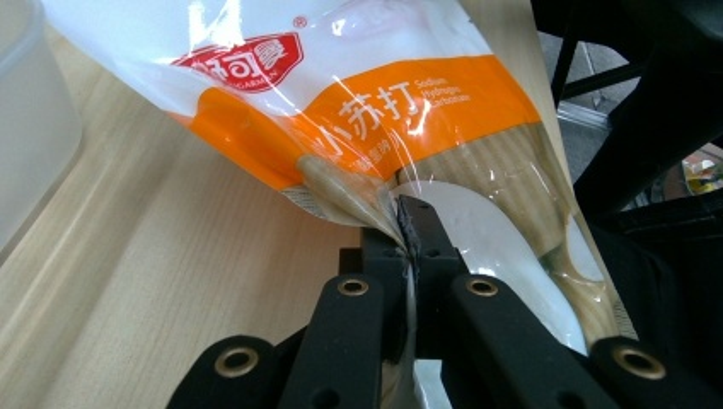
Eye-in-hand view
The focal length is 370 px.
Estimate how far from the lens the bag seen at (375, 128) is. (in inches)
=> 4.9 inches.
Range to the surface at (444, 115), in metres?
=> 0.134 metres.
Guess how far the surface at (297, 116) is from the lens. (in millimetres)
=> 107 millimetres.
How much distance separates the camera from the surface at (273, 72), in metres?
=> 0.110 metres.
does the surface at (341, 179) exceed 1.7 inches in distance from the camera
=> Yes.
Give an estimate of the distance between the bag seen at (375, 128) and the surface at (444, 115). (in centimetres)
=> 2.7 centimetres.
